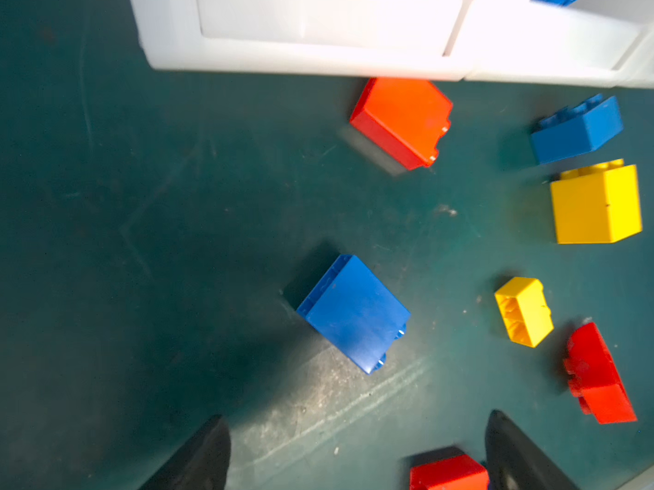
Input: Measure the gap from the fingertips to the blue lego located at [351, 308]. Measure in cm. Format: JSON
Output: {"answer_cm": 4.1}
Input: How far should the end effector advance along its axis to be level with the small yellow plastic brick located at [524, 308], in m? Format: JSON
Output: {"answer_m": 0.073}
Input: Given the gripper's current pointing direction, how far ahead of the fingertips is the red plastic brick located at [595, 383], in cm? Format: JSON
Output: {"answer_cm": 6.7}
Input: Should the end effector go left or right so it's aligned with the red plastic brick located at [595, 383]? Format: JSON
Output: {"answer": "right"}
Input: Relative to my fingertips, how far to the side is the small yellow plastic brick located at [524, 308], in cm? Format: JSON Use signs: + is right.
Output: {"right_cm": 9.3}
